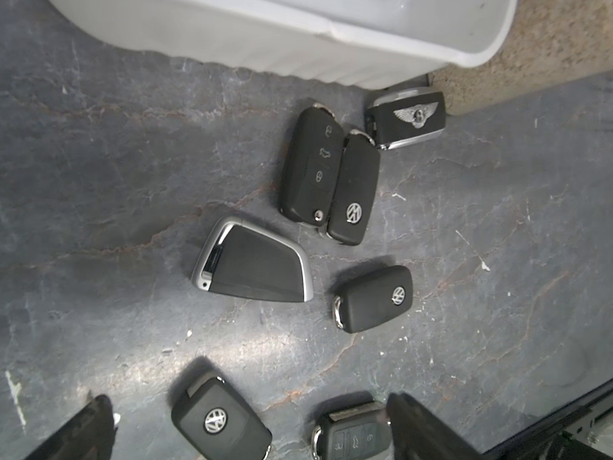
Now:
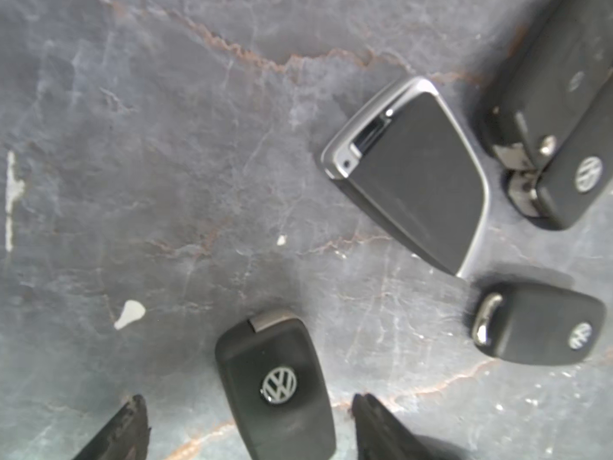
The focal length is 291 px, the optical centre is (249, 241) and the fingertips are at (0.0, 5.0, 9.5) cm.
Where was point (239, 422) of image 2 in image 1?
[201, 453]
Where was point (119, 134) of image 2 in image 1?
[66, 329]
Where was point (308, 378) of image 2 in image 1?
[230, 407]
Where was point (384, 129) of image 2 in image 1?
[221, 251]
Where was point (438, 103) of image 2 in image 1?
[244, 227]
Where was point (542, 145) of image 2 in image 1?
[315, 216]
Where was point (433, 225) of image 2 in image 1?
[273, 287]
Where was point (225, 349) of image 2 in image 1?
[176, 416]
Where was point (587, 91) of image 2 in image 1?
[330, 174]
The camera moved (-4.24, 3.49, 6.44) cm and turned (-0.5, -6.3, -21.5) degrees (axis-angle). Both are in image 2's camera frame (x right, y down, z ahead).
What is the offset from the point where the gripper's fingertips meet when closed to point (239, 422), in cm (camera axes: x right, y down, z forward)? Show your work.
In image 1: (201, 453)
Lens distortion: small, but non-square pixels can throw off triangulation
Depth by eye ≈ 9.8 cm
Right of the camera ≈ -0.3 cm
Down from the camera ≈ 5.7 cm
From the fingertips = (right, down, depth) - fingertips = (-0.3, 5.7, 9.8) - (0.0, 5.0, 9.5) = (-0.3, 0.7, 0.3) cm
Is that point where the fingertips would close? yes
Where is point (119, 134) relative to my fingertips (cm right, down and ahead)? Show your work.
In image 1: (66, 329)
Lens distortion: small, but non-square pixels can throw off triangulation
Depth by eye ≈ 8.4 cm
Right of the camera ≈ -3.7 cm
Down from the camera ≈ -2.9 cm
From the fingertips = (right, down, depth) - fingertips = (-3.7, -2.9, 8.4) - (0.0, 5.0, 9.5) = (-3.7, -7.9, -1.1) cm
Is that point where the fingertips would close? no
